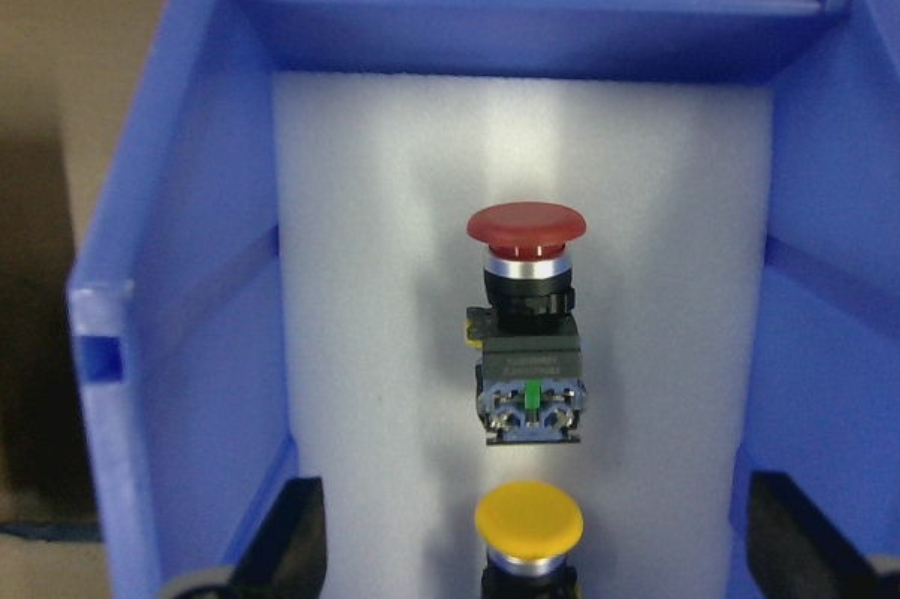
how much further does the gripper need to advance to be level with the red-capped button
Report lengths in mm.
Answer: 60
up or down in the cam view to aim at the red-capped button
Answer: up
